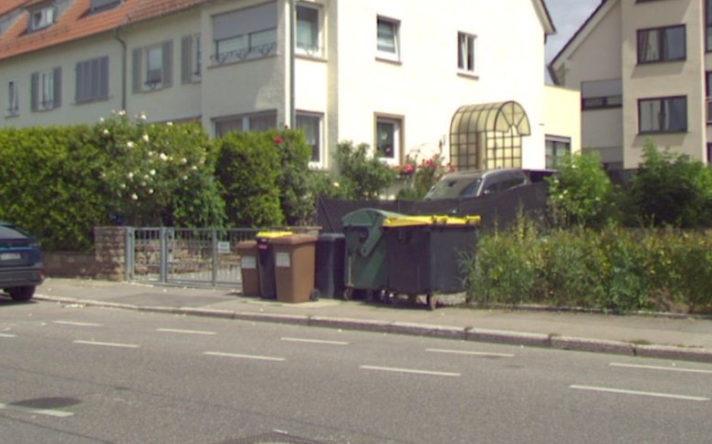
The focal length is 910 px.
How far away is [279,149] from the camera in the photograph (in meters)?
22.0

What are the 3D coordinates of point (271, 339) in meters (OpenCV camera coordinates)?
(-1.09, 1.45, 11.65)

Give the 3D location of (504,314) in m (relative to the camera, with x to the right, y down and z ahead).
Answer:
(2.10, 1.27, 13.07)

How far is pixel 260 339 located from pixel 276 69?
44.0 ft

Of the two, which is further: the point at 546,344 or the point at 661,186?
the point at 661,186

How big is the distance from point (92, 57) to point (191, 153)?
15700 mm

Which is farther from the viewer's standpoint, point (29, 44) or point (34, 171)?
point (29, 44)

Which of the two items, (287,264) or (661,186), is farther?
(661,186)

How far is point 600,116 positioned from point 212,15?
18.5 metres

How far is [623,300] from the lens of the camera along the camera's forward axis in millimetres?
12078

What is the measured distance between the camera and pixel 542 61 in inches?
1265

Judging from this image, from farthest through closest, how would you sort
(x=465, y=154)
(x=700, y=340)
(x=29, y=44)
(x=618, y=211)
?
(x=29, y=44) → (x=465, y=154) → (x=618, y=211) → (x=700, y=340)

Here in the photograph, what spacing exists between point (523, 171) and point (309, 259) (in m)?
18.2

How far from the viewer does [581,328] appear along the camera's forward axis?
1149 centimetres

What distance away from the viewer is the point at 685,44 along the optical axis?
35236 millimetres

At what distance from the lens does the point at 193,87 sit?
2884cm

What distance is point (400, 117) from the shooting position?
86.7 ft

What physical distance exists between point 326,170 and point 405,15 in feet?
17.7

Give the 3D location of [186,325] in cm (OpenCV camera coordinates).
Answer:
(-250, 147, 1343)

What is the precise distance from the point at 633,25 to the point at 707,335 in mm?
28024

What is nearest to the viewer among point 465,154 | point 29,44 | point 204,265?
point 204,265

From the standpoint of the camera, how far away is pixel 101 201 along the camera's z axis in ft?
62.4

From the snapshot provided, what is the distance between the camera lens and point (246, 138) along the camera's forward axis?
21.7 meters
